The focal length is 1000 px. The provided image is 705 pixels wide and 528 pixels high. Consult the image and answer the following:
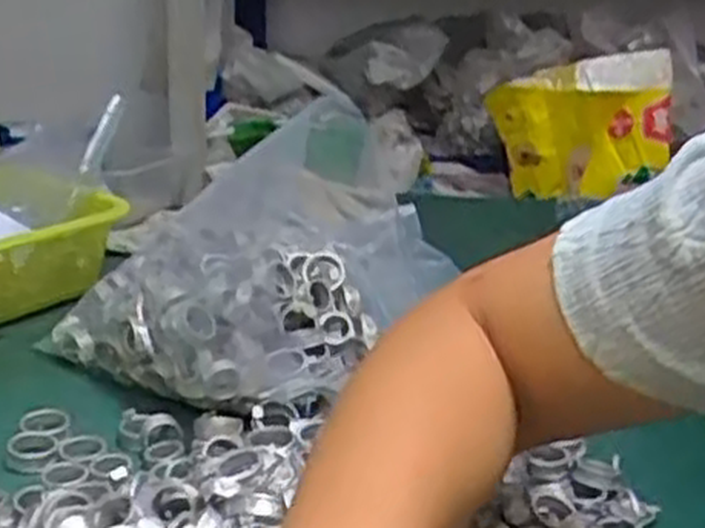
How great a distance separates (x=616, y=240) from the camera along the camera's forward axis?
353mm

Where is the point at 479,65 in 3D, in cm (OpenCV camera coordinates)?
(25.4, -39.6, 199.1)

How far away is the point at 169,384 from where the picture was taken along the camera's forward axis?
595mm

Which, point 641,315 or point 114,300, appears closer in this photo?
point 641,315

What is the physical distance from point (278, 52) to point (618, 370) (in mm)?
1916

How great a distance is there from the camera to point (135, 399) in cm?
60.0

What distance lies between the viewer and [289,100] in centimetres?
211.1

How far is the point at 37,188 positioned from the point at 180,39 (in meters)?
0.190

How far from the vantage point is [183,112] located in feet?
3.158

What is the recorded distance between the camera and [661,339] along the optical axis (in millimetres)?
339

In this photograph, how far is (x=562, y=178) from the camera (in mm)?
1810

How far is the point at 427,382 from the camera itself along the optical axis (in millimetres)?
365

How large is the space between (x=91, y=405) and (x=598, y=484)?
293 millimetres

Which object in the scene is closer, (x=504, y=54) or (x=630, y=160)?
(x=630, y=160)

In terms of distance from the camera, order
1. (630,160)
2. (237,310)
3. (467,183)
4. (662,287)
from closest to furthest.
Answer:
1. (662,287)
2. (237,310)
3. (630,160)
4. (467,183)

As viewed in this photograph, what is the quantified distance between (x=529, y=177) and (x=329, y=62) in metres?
0.607

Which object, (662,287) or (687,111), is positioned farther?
(687,111)

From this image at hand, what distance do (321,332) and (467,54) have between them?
157.6 cm

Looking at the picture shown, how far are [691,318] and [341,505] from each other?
13.1cm

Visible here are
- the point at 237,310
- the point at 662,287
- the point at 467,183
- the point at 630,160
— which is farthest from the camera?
the point at 467,183

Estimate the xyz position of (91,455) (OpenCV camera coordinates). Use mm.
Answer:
(-142, 104, 542)

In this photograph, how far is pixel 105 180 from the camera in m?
0.898

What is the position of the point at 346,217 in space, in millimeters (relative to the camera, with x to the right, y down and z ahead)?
(-6, -43, 917)
